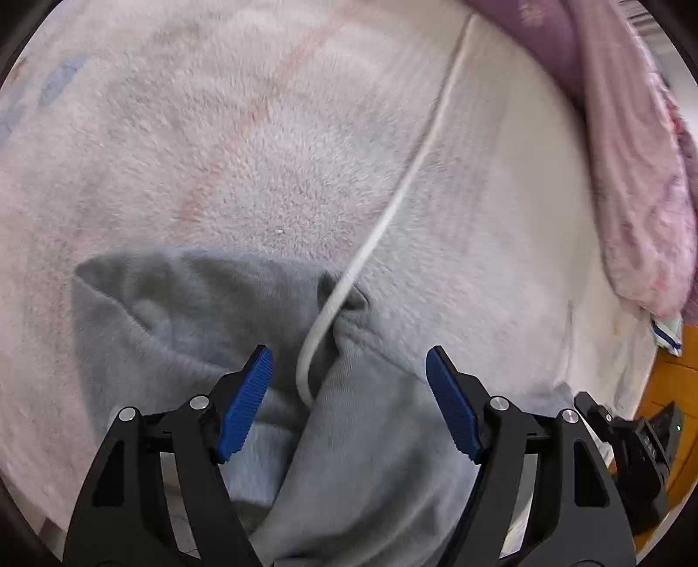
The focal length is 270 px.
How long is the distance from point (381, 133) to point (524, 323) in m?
0.20

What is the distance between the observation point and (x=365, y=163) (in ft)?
0.48

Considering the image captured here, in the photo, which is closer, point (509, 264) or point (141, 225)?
point (141, 225)

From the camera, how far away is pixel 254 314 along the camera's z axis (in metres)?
0.13

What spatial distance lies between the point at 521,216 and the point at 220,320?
0.769 feet

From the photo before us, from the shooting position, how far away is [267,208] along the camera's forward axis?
0.14 metres

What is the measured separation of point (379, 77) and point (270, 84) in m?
0.07

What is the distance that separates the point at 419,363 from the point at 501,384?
111 millimetres

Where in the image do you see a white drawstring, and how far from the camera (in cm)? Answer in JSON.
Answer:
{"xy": [393, 205], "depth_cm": 15.5}

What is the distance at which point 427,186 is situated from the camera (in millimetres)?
159

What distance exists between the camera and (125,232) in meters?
0.11

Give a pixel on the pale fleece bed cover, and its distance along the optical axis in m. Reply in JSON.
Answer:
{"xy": [261, 152], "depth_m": 0.133}

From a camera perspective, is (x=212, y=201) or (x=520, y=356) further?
(x=520, y=356)

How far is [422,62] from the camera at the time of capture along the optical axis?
15.4 centimetres

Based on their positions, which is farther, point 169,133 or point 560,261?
point 560,261

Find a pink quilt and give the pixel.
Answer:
(636, 165)

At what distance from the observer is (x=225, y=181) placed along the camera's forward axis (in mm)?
129

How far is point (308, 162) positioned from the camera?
140mm

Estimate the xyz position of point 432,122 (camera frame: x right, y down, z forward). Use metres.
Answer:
(0.059, -0.111, 0.158)

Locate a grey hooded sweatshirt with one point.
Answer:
(350, 458)

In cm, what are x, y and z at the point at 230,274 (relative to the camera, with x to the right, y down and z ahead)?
(-6.0, -0.3, 12.7)
